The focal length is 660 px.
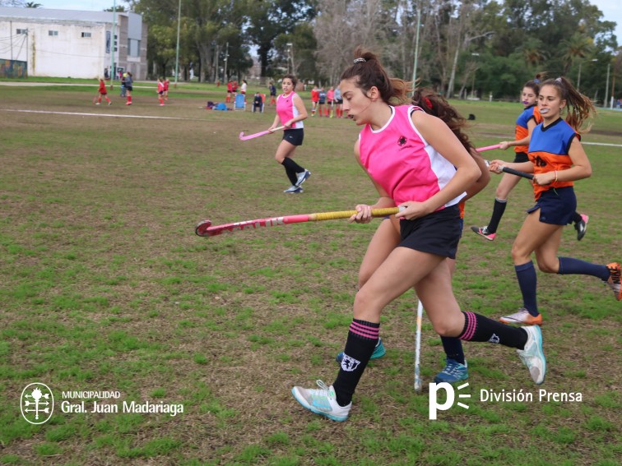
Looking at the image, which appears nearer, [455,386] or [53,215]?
[455,386]

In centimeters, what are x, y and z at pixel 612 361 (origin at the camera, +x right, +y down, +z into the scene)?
(241, 102, 524)

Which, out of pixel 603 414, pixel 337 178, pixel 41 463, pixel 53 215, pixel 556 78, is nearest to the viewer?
pixel 41 463

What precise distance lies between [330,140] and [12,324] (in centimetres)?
1879

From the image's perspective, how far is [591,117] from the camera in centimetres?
594

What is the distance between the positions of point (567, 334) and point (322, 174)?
378 inches

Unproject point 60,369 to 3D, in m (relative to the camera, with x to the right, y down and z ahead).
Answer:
(-1.74, 0.95, 4.57)

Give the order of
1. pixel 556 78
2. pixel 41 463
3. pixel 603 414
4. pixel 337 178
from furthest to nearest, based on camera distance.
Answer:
pixel 337 178 → pixel 556 78 → pixel 603 414 → pixel 41 463

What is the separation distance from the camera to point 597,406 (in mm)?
4453

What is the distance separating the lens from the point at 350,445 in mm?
3842

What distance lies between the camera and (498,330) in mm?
4465

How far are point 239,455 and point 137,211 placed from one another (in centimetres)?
674

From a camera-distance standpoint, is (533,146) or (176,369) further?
(533,146)

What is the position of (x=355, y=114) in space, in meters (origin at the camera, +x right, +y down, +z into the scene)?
(0.28, -0.73, 4.05)

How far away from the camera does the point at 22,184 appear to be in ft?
36.9

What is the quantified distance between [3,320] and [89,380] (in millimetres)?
1437

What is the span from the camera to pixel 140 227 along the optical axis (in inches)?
350

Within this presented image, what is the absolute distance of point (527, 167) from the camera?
6.55m

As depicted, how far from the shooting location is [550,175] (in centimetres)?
569

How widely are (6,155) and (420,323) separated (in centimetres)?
1237

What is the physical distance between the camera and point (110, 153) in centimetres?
1587

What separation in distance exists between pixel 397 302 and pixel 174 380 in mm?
2675
